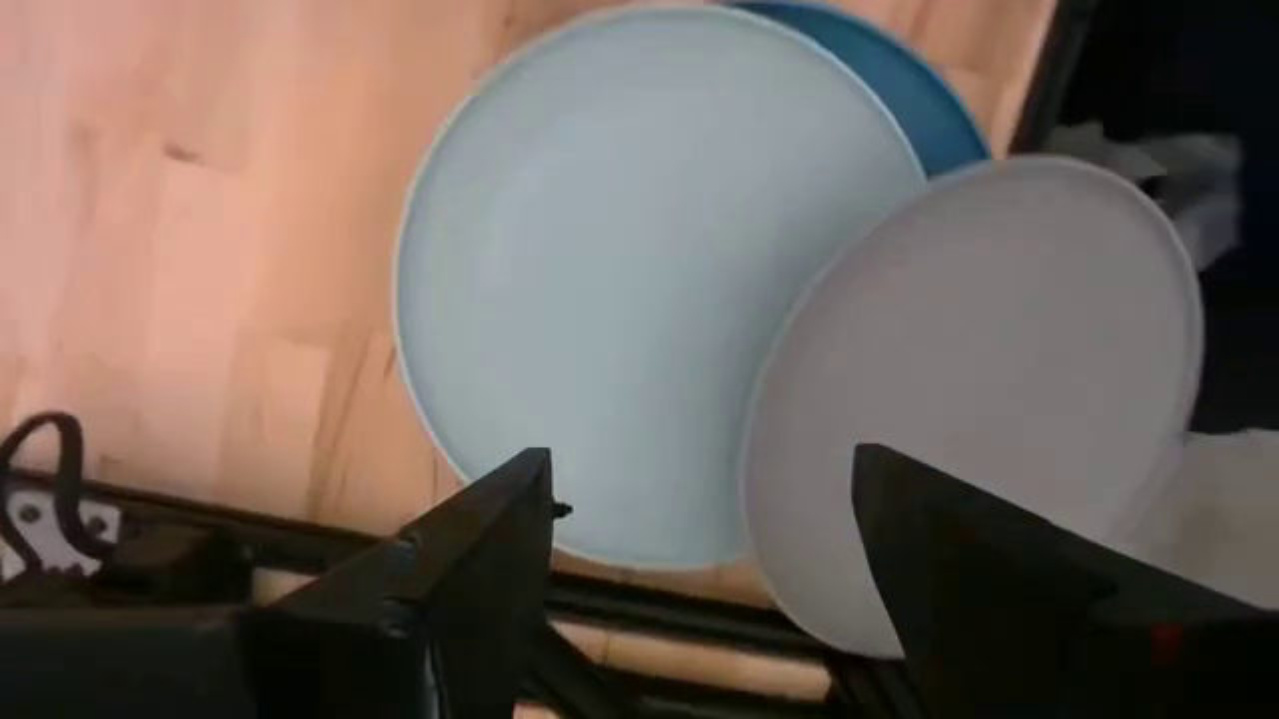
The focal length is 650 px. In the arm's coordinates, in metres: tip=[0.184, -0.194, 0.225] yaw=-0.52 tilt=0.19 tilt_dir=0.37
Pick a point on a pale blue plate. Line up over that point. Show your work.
Pale blue plate: at (640, 282)
Spot straight below the gripper: (613, 315)
Error right in the picture ≈ 0.014 m
Error up in the picture ≈ 0.016 m
Picture right, in the arm's axes = (cos(yaw), sin(yaw)) = (cos(-0.52), sin(-0.52)) = (0.868, -0.497)
Picture up, in the arm's axes = (-sin(yaw), cos(yaw)) = (0.497, 0.868)
Move = error right × picture right + error up × picture up = 0.014 × (0.868, -0.497) + 0.016 × (0.497, 0.868) = (0.020, 0.007) m
Goal = tip + move = (0.184, -0.194) + (0.020, 0.007) = (0.204, -0.187) m
Length of the move = √(0.020² + 0.007²) = 0.021 m
Lined up already (within 0.02 m)? 0.021 ≥ 0.02, so no
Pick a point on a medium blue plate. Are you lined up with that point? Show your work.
Medium blue plate: at (910, 78)
Spot straight below the gripper: (613, 315)
Error right in the picture ≈ 0.145 m
Error up in the picture ≈ 0.114 m
Picture right, in the arm's axes = (cos(yaw), sin(yaw)) = (cos(-0.52), sin(-0.52)) = (0.868, -0.497)
Picture up, in the arm's axes = (-sin(yaw), cos(yaw)) = (0.497, 0.868)
Move = error right × picture right + error up × picture up = 0.145 × (0.868, -0.497) + 0.114 × (0.497, 0.868) = (0.183, 0.027) m
Goal = tip + move = (0.184, -0.194) + (0.183, 0.027) = (0.367, -0.167) m
Length of the move = √(0.183² + 0.027²) = 0.185 m
Lined up (within 0.02 m)? 0.185 ≥ 0.02, so no
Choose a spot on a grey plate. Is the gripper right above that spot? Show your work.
Grey plate: at (988, 380)
Spot straight below the gripper: (613, 315)
Error right in the picture ≈ 0.199 m
Error up in the picture ≈ -0.037 m
Picture right, in the arm's axes = (cos(yaw), sin(yaw)) = (cos(-0.52), sin(-0.52)) = (0.868, -0.497)
Picture up, in the arm's axes = (-sin(yaw), cos(yaw)) = (0.497, 0.868)
Move = error right × picture right + error up × picture up = 0.199 × (0.868, -0.497) + (-0.037) × (0.497, 0.868) = (0.154, -0.131) m
Goal = tip + move = (0.184, -0.194) + (0.154, -0.131) = (0.338, -0.325) m
Length of the move = √(0.154² + (-0.131)²) = 0.202 m
Lined up (within 0.02 m)? 0.202 ≥ 0.02, so no
